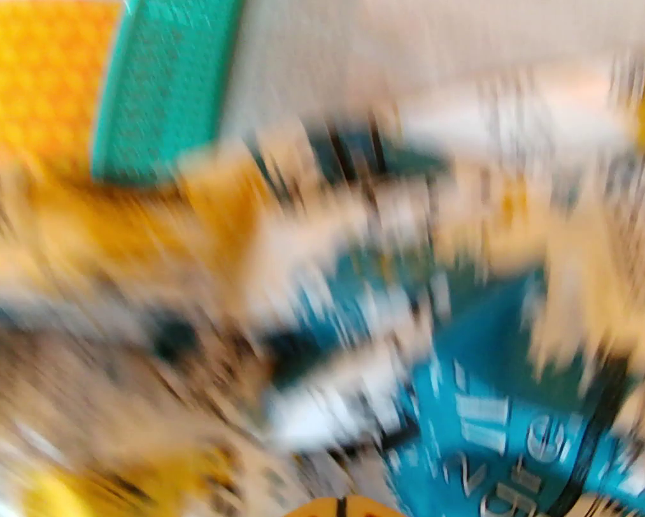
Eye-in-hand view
Which one is deeper in the image, pixel 585,88 or pixel 223,51?
(A) pixel 223,51
(B) pixel 585,88
=> (A) pixel 223,51
What distance separates pixel 75,17 from the camera?
(A) 1.437 meters
(B) 0.414 meters
(C) 0.771 meters
=> (B) 0.414 meters
is the camera less than 0.05 meters away from pixel 588,19
(A) Yes
(B) No
=> (B) No
Which is closer to where the photo was taken from, pixel 252,116 or pixel 111,512?
(A) pixel 111,512
(B) pixel 252,116
=> (A) pixel 111,512
Depth to pixel 208,6, please.
(A) 0.315 meters
(B) 0.173 meters
(C) 0.575 meters
=> (A) 0.315 meters
Pixel 588,19 to pixel 111,512, how far?
(A) 0.216 meters
(B) 0.111 meters
=> (A) 0.216 meters
how far pixel 252,116 from pixel 75,17
(A) 0.087 meters
(B) 0.371 meters
(C) 0.180 meters
(D) 0.042 meters
=> (B) 0.371 meters
